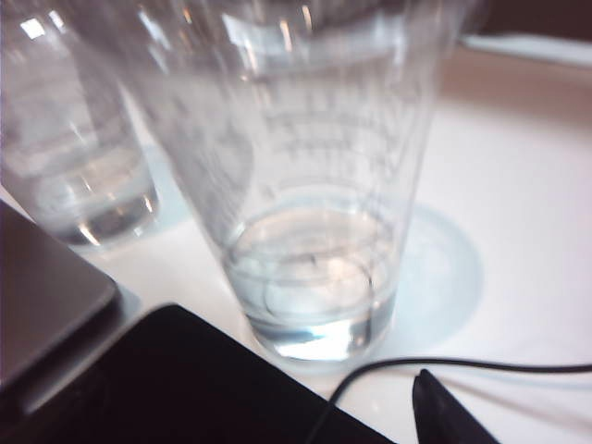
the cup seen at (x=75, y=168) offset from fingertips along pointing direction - 131 millimetres
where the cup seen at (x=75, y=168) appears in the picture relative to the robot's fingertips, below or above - above
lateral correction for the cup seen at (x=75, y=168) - left
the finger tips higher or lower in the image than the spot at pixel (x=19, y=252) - lower
